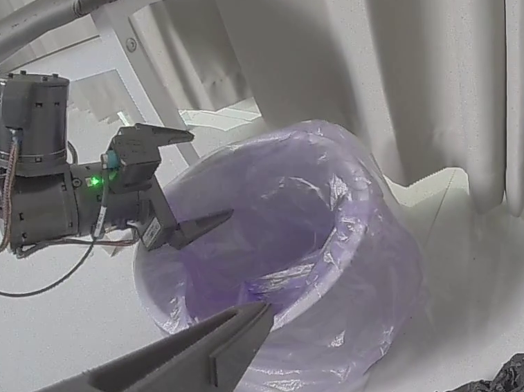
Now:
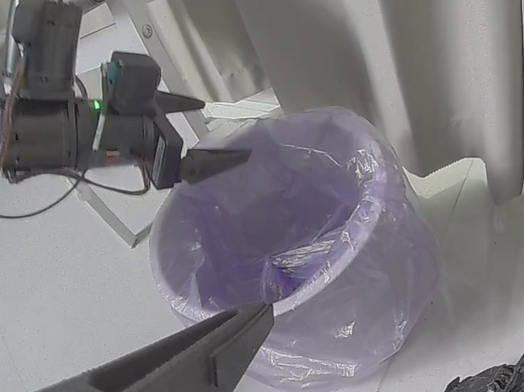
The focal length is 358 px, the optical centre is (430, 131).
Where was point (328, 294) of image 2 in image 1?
[313, 311]
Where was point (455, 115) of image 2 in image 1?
[438, 127]
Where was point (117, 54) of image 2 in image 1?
moved
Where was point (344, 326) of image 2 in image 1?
[334, 336]
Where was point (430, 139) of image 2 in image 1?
[414, 150]
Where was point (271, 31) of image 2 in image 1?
[255, 42]
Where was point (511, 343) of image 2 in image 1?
[488, 359]
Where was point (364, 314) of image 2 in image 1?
[352, 323]
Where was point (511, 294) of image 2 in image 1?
[490, 306]
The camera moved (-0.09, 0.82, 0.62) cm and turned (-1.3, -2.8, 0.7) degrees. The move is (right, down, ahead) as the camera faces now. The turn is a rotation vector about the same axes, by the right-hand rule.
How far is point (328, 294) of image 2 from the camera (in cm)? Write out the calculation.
In image 1: (313, 311)
Lens distortion: too large to triangulate
Depth by eye ≈ 22.0 cm
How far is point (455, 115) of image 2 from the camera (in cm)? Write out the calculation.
In image 1: (438, 127)
Lens distortion: small
Corrected for the turn = (438, 127) rotated by (1.3, 2.8, -0.7) degrees = (455, 119)
Shift in y = 119 − 115 = 4 px, too small to triangulate
Depth by eye ≈ 53.0 cm
